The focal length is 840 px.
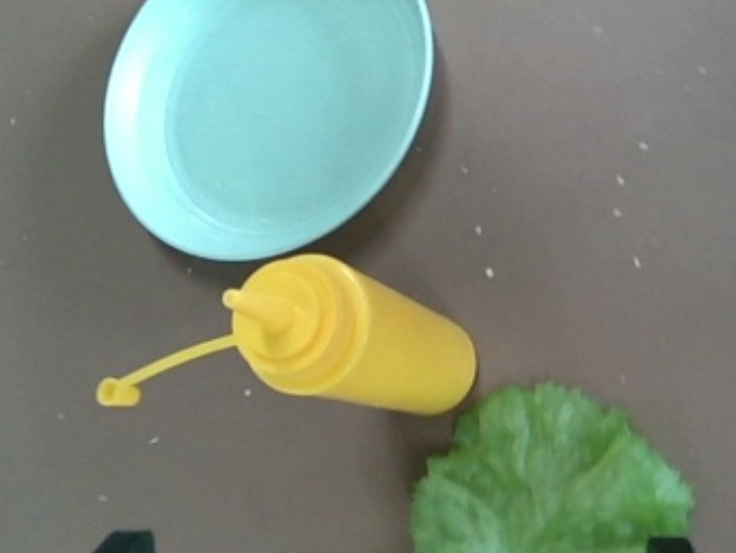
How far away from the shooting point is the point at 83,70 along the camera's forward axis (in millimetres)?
545

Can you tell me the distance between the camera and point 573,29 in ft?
1.360

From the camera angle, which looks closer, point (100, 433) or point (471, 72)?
point (471, 72)

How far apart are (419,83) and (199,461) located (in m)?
0.226

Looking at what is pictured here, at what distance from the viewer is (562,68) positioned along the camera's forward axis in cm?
41.2

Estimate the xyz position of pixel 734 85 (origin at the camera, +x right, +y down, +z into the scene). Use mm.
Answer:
(173, -90, 375)

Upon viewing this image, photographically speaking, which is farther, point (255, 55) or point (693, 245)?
point (255, 55)

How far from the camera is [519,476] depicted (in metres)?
0.373

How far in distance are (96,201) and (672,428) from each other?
0.353 metres

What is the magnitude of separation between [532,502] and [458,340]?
7.9 centimetres

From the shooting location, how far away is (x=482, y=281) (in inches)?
16.03

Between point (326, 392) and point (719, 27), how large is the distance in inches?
10.34

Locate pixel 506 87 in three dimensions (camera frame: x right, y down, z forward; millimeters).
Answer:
(71, -97, 423)

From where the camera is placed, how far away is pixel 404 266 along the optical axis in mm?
426

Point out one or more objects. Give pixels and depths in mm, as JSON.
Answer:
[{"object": "yellow sauce bottle", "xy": [361, 338], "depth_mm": 276}]

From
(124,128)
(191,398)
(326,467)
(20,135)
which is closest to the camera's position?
(326,467)

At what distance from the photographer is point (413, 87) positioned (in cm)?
42.8

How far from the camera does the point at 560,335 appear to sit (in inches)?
15.20
